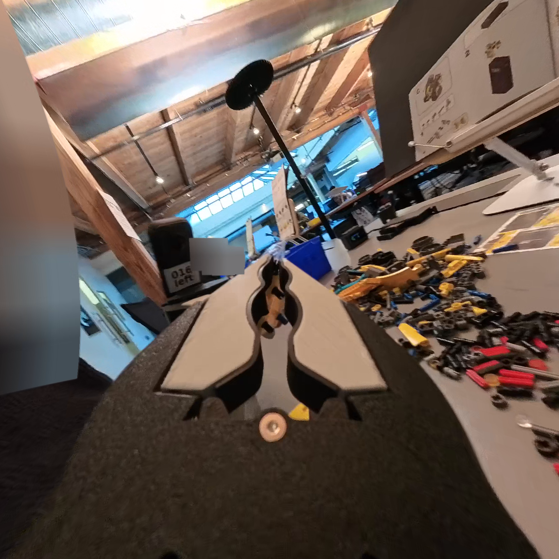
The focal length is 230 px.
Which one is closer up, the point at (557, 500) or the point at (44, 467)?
The point at (557, 500)
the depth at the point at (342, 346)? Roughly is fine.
8 cm
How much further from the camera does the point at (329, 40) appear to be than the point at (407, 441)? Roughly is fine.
409 cm
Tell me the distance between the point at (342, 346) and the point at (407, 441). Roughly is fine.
3 cm
